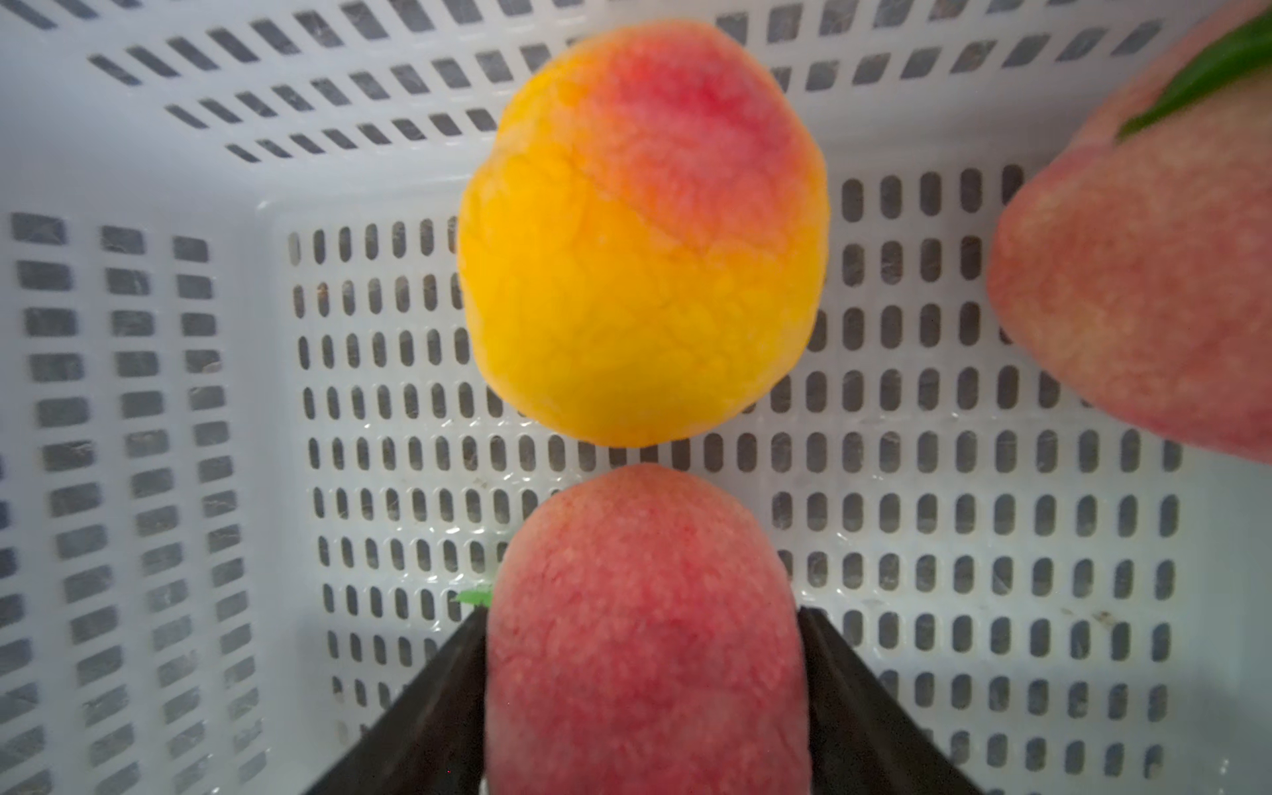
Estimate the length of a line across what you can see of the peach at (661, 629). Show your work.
True size ≈ 5.6 cm
Endpoints: (488, 629), (797, 629)
Size in pixels = 797 - 488 = 309 px
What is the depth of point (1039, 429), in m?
0.114
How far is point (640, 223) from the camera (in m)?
0.060
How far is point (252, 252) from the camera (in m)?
0.143
